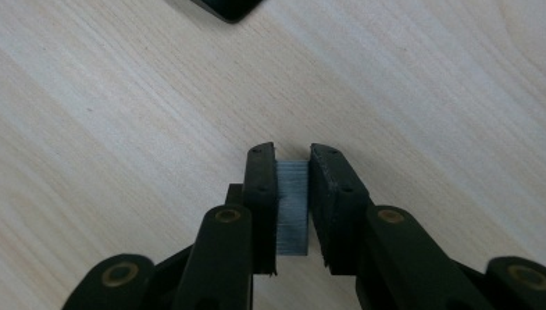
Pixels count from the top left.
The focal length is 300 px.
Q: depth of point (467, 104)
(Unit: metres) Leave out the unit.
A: 0.108
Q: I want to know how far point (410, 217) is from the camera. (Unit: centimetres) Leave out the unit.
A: 7.1
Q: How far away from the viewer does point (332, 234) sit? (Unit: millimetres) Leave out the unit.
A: 75
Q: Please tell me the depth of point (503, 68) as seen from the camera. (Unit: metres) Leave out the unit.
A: 0.107
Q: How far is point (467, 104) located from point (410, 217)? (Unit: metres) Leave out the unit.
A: 0.062
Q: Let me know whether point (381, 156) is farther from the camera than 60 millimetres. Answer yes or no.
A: Yes
